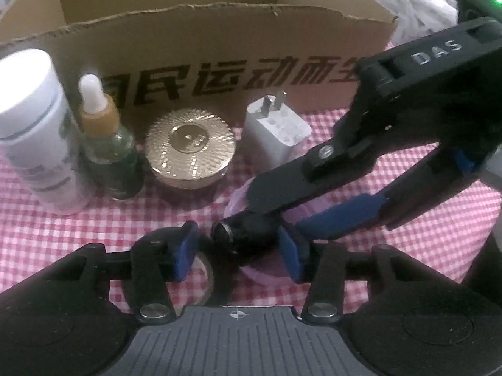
Prompt: If the camera panned right, would the dropper bottle @ column 112, row 156's distance from the centre of the view grow?
Response: yes

Prompt: Of the two sideways gaps around the dropper bottle @ column 112, row 156, is the gap to the left border the larger one?
Response: no

